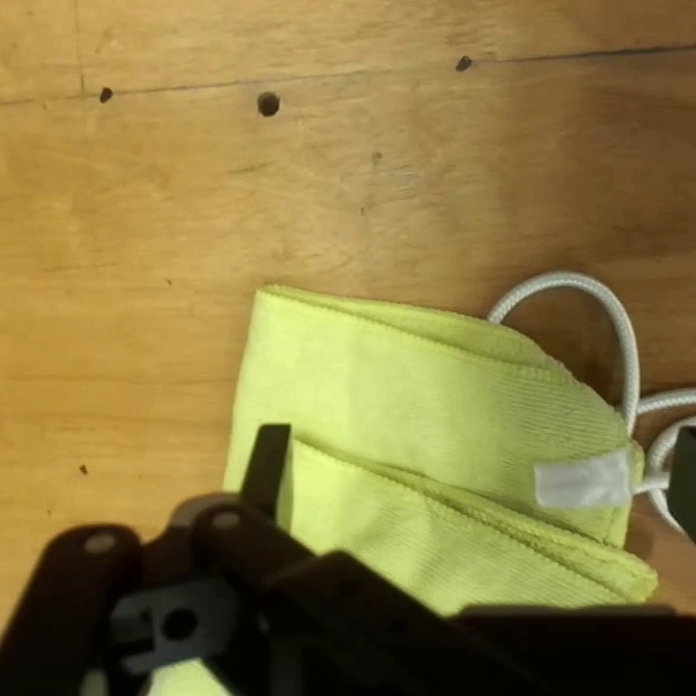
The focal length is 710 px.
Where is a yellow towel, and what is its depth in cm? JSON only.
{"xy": [427, 402], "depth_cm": 27.7}
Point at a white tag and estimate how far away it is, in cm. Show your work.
Position in the image: (591, 481)
Edge pixels: (534, 484), (630, 475)
Size in the image = √((630 − 534)² + (484 − 475)²) = 96 px
True size ≈ 3.3 cm
Depth = focal length × true size ÷ size in the image = 710 × 3.3 ÷ 96 = 24.4 cm
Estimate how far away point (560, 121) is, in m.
0.265
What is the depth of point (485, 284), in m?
0.278
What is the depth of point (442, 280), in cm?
28.1
